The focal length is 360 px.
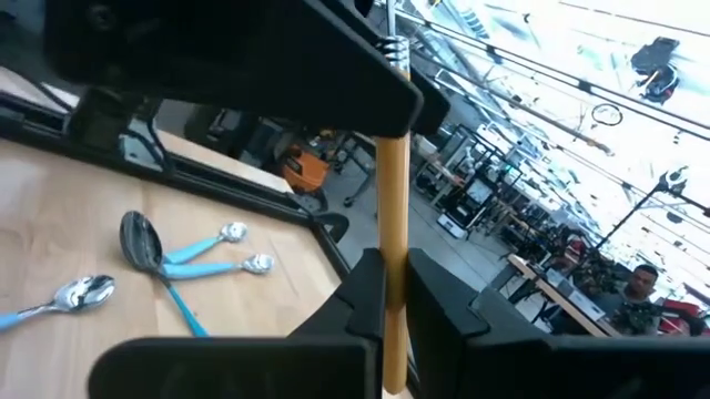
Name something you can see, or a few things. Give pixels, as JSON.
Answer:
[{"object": "orange handle", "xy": [391, 282]}]

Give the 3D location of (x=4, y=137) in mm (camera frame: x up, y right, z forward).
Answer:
(67, -371, 375)

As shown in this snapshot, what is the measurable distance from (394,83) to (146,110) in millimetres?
463

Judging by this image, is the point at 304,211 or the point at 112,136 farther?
the point at 304,211

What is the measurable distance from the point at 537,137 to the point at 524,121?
279mm

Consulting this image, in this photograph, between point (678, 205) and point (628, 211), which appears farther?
point (628, 211)

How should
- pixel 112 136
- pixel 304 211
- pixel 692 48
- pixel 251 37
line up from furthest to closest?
pixel 692 48 > pixel 304 211 > pixel 112 136 > pixel 251 37

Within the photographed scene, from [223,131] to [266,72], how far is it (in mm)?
2739

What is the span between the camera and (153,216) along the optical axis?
422mm

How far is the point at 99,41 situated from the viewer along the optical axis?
3.10 inches

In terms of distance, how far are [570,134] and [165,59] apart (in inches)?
203.83

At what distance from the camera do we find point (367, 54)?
7.4cm

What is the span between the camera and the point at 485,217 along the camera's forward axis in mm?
4686

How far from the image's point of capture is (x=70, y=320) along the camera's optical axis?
26.6 cm

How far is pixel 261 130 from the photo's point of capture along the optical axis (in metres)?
2.822

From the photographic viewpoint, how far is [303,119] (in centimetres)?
7.9

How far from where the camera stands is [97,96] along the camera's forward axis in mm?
410

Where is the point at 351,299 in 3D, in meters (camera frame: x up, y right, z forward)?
(-0.020, -0.001, 0.072)
